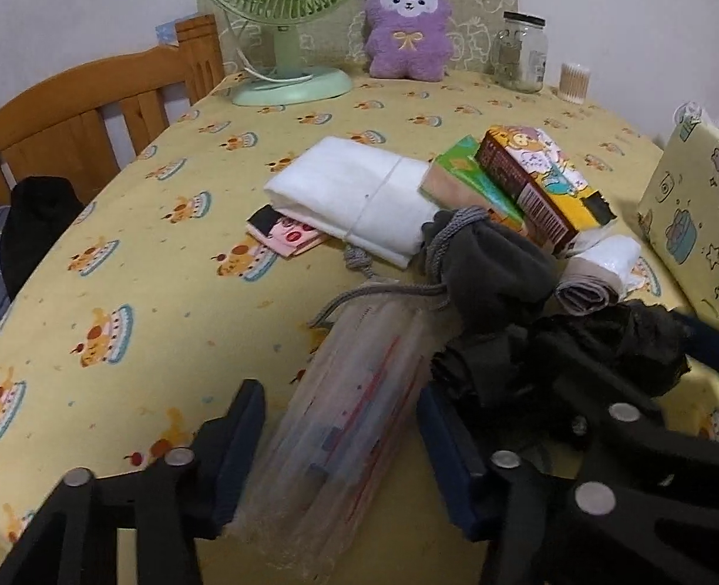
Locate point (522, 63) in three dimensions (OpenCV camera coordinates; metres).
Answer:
(0.272, -0.372, 0.462)

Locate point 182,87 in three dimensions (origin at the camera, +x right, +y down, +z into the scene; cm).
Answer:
(-33.6, -40.0, 55.7)

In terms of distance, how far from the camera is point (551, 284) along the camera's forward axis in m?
0.125

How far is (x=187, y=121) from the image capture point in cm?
38.1

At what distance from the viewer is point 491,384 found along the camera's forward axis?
9.9cm

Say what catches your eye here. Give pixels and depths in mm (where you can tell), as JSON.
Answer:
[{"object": "clear plastic bag roll", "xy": [341, 425]}, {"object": "cotton swab tub", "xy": [574, 84], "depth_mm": 470}, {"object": "wooden headboard", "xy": [83, 119], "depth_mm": 546}, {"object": "glass jar", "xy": [520, 54]}, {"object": "folded white cloth", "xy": [359, 190], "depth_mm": 182}]

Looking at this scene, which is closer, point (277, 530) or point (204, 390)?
point (277, 530)

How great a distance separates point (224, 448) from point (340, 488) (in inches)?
1.43

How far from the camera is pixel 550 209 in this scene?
145mm

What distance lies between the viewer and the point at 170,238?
20.1 centimetres

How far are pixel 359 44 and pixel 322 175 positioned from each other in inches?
20.80

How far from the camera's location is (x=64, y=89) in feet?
1.587

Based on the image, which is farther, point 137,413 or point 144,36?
point 144,36

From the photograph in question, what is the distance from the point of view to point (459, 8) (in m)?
0.487

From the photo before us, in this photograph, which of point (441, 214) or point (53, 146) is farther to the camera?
point (53, 146)

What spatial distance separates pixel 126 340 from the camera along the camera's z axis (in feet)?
0.472

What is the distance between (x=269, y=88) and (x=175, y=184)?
23.5 cm

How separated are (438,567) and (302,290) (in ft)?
0.422
